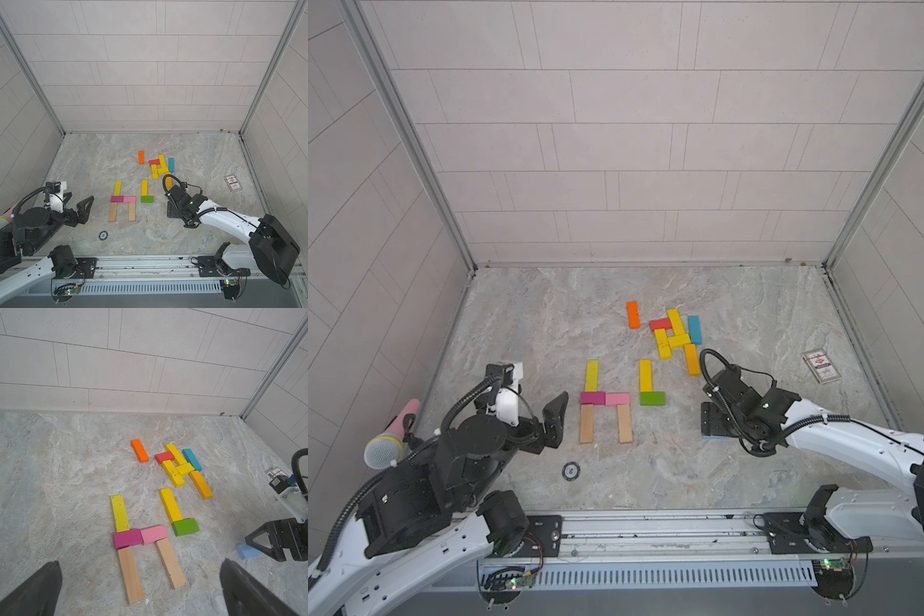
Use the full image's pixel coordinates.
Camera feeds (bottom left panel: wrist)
the wood bars near (130, 575) less than 63 centimeters from the end effector fingertips
Return a boolean. -> true
